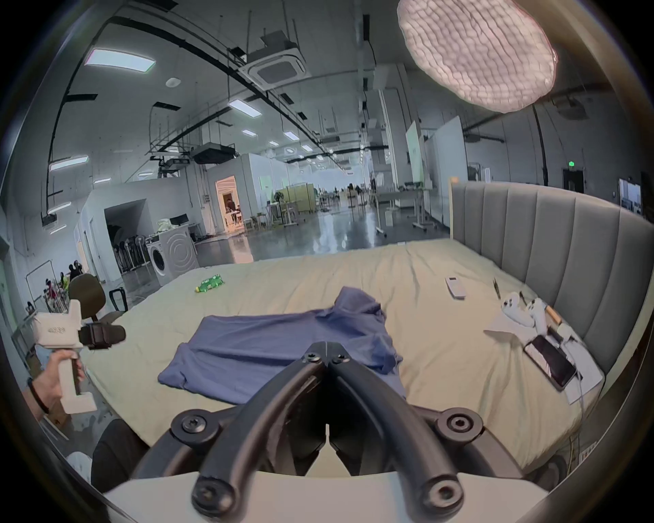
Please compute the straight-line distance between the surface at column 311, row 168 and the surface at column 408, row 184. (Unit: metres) approx. 4.93 metres
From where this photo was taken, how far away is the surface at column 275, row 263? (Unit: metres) approx. 1.14 metres
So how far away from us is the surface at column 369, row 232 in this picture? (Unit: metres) approx. 3.62 metres
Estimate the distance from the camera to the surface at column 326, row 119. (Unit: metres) approx. 6.71 metres
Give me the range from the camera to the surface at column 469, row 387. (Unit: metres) approx. 0.25 metres
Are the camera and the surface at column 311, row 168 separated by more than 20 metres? no
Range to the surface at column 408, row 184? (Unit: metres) approx. 3.27 metres
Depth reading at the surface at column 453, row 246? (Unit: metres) approx. 0.92 metres
